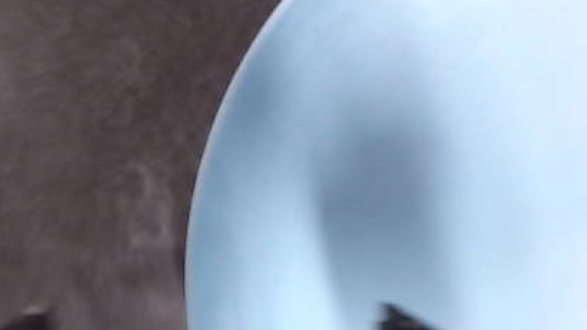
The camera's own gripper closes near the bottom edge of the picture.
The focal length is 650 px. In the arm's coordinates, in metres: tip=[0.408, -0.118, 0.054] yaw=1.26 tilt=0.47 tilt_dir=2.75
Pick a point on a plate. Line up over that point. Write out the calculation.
Plate: pixel (434, 145)
Where the gripper would land: (210, 319)
Gap right in the picture ≈ 0.061 m
Gap up in the picture ≈ 0.045 m
Picture right, in the arm's axes = (cos(yaw), sin(yaw)) = (cos(1.26), sin(1.26)) = (0.306, 0.952)
Picture up, in the arm's axes = (-sin(yaw), cos(yaw)) = (-0.952, 0.306)
Move = gap right * picture right + gap up * picture up = 0.061 * (0.306, 0.952) + 0.045 * (-0.952, 0.306) = (-0.024, 0.072) m
New position = tip + move = (0.408, -0.118) + (-0.024, 0.072) = (0.384, -0.046) m
Distance to move = sqrt((-0.024)^2 + 0.072^2) = 0.076 m
Lined up to begin with (within 0.02 m)? 0.076 >= 0.02, so no
